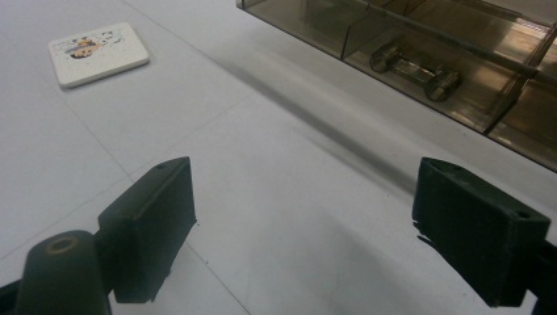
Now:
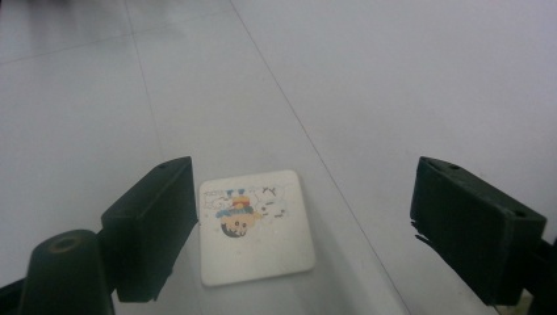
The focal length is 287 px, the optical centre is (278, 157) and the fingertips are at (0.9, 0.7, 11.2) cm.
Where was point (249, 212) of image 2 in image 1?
[91, 45]
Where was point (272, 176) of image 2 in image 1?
[109, 27]
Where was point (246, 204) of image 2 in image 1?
[89, 42]
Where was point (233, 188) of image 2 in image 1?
[76, 38]
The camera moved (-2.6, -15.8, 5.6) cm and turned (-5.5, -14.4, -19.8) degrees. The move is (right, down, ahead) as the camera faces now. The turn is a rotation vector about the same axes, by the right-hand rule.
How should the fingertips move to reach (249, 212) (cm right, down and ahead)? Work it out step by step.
Match in image 1: (91, 45)
Lens distortion: small
Without the rotation = (91, 45) rotated by (5.5, 14.4, 19.8) degrees = (222, -17)
Shift in y = -17 − 212 = -229 px
Pixels from centre = -17 − 157 = -174 px
Depth = (focal length × move down − pixels from centre × move ahead) ÷ shift = (287 × (-15.8) − (-174) × 5.6) ÷ (-229) = (-4534.6 − (-974.4)) ÷ (-229) = -3560.2 ÷ (-229) = 15.5 cm
Right of the camera = (x − centre x) × depth ÷ focal length = (249 − 278) × 15.5 ÷ 287 = -1.6 cm
Down from the camera = (y − centre y) × depth ÷ focal length = (212 − 157) × 15.5 ÷ 287 = 3.0 cm
From the fingertips = (right, down, depth) − fingertips = (-1.6, 3.0, 15.5) − (0.9, 0.7, 11.2) = (-2.5, 2.3, 4.3) cm
If I closed now, would that point be between the fingertips? no
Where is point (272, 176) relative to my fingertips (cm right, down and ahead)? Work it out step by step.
Match in image 1: (109, 27)
Lens distortion: small
Without the rotation = (109, 27) rotated by (5.5, 14.4, 19.8) degrees = (242, -31)
Shift in y = -31 − 176 = -207 px
Pixels from centre = -31 − 157 = -188 px
Depth = (focal length × move down − pixels from centre × move ahead) ÷ shift = (287 × (-15.8) − (-188) × 5.6) ÷ (-207) = (-4534.6 − (-1052.8)) ÷ (-207) = -3481.8 ÷ (-207) = 16.8 cm
Right of the camera = (x − centre x) × depth ÷ focal length = (272 − 278) × 16.8 ÷ 287 = -0.4 cm
Down from the camera = (y − centre y) × depth ÷ focal length = (176 − 157) × 16.8 ÷ 287 = 1.1 cm
From the fingertips = (right, down, depth) − fingertips = (-0.4, 1.1, 16.8) − (0.9, 0.7, 11.2) = (-1.3, 0.4, 5.6) cm
If I closed now, would that point be between the fingertips? no
